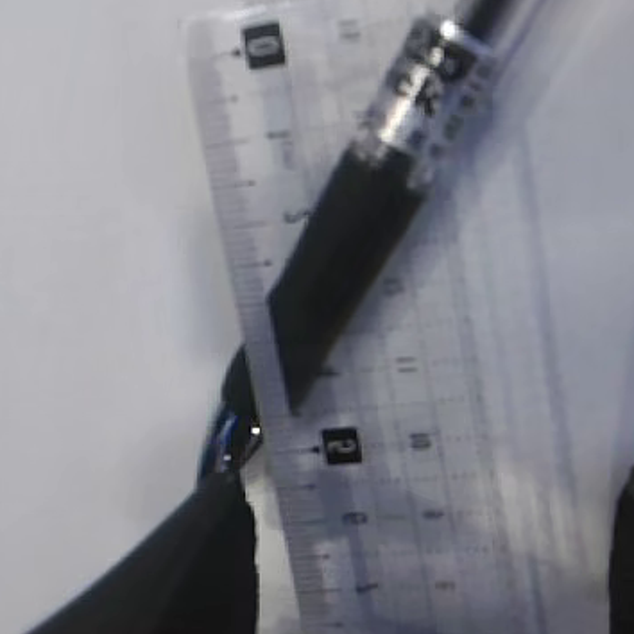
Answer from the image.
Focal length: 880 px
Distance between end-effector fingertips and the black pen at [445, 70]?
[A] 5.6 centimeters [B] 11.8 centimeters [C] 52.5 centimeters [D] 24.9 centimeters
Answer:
A
